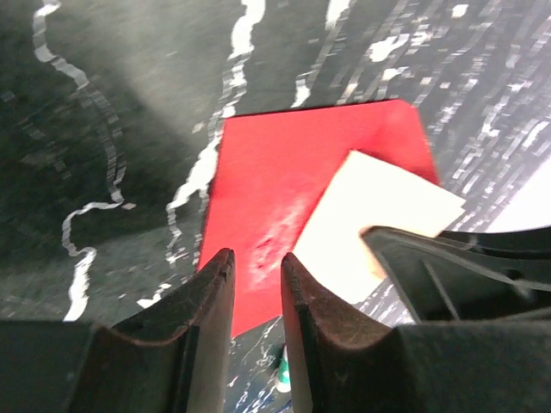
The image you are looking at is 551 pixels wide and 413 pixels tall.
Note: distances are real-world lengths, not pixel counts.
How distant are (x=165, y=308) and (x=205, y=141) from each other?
66 millimetres

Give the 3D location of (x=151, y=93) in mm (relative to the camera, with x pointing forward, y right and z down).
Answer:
(107, -36, -33)

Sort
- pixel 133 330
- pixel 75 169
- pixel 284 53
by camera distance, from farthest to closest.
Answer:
pixel 284 53 > pixel 75 169 > pixel 133 330

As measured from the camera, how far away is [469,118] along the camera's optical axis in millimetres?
286

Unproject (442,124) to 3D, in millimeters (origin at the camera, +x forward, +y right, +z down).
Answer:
(258, 114, -56)

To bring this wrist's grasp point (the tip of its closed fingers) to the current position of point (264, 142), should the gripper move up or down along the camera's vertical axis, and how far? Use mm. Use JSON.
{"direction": "up", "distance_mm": 45}

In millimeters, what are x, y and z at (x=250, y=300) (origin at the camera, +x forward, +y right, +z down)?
(236, -16, 60)

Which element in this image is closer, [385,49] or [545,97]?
[385,49]

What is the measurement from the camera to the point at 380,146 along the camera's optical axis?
20.6cm

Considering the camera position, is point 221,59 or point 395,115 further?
point 395,115

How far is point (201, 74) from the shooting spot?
114 millimetres

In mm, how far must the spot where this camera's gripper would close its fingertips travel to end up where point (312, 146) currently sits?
59

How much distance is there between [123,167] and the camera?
0.381ft

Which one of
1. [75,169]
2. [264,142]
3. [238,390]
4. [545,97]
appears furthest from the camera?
[545,97]

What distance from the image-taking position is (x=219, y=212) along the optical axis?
162mm

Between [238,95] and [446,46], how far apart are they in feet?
0.431

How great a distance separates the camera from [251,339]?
0.285 metres

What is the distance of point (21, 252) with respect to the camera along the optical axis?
111 mm

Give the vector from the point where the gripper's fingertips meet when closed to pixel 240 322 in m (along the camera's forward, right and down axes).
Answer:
(0.099, -0.016, 0.058)

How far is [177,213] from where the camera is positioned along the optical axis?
0.145 meters

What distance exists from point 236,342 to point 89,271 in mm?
159

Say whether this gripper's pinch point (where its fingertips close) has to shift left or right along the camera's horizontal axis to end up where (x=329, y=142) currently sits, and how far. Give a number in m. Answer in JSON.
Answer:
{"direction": "right", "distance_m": 0.034}

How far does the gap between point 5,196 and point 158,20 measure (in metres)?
0.063

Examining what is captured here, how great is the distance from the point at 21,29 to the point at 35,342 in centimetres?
7.6

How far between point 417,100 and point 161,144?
156mm

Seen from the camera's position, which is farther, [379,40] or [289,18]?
[379,40]

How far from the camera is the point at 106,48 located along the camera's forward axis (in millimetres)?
91
